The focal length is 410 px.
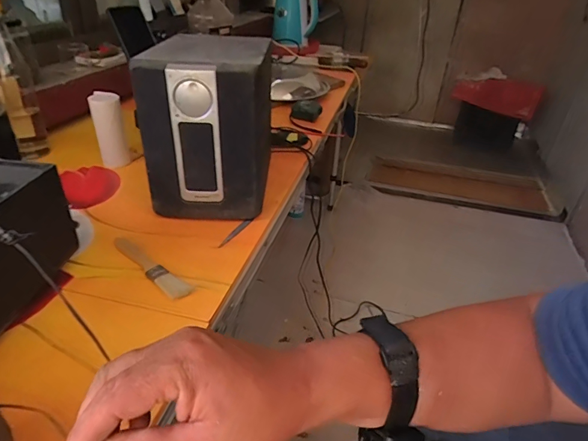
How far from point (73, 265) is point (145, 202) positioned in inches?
6.52

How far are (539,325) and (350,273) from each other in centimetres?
135.9

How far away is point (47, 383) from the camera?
0.378m

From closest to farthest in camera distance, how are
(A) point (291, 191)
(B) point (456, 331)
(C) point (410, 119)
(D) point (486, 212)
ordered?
(B) point (456, 331)
(A) point (291, 191)
(D) point (486, 212)
(C) point (410, 119)

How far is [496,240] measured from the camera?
163.5cm

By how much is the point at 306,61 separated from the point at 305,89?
0.515 metres

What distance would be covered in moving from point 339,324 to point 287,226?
1.351 feet

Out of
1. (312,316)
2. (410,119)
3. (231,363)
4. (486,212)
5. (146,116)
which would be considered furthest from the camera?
(410,119)

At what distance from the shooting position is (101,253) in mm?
536

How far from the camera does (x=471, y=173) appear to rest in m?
1.868

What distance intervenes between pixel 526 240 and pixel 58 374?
165.7 centimetres

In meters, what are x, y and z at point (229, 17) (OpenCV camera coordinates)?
(-0.222, -0.705, 1.434)

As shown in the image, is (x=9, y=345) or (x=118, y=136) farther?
(x=118, y=136)

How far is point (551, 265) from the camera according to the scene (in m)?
1.574

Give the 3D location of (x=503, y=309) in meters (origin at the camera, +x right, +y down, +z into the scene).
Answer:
(0.163, 0.069, 0.321)

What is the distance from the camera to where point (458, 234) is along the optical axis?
5.448ft

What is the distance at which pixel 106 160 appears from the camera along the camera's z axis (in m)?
0.757

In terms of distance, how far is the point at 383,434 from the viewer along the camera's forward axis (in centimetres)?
28.2

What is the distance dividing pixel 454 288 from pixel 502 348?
144.3 centimetres

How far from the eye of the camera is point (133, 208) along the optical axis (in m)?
0.642

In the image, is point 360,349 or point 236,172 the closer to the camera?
point 360,349

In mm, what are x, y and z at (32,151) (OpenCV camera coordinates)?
(-505, -133, 796)

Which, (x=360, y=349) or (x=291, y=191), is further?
(x=291, y=191)
